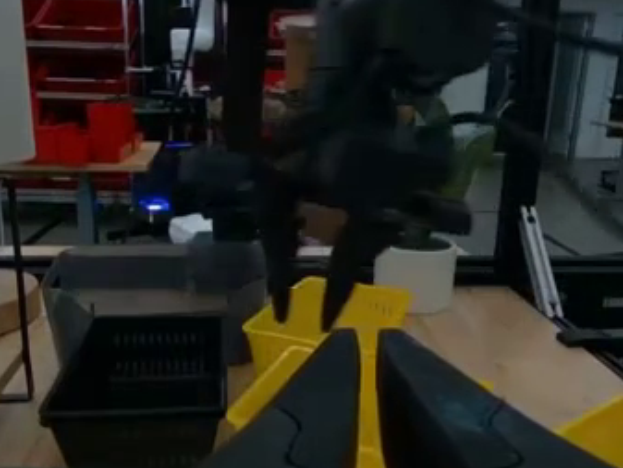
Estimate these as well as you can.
Estimate depth: the spot at x=598, y=156.
A) 1775.8 cm
B) 416.8 cm
C) 860.3 cm
Answer:
B
Looking at this photo, what's the depth of the spot at x=498, y=248?
A) 78.1 cm
B) 133.3 cm
Answer:
A
Range to the spot at x=551, y=91?
A) 72.6 cm
B) 43.8 cm
Answer:
A
Now determine: the spot at x=287, y=167 or the spot at x=95, y=130, which is farther from the camera?
A) the spot at x=95, y=130
B) the spot at x=287, y=167
Answer:
A
Estimate the distance from the camera to the spot at x=374, y=172.
A) 31.3 cm
B) 54.9 cm
Answer:
A
What depth does the camera see the spot at x=280, y=443 at?
A) 4.0 cm
B) 6.3 cm
Answer:
B
If you measured straight from the spot at x=498, y=248 to the spot at x=598, y=156 with a ruler, what would you get?
A) 186.6 cm
B) 797.9 cm
C) 385.9 cm
D) 1649.8 cm
Answer:
C
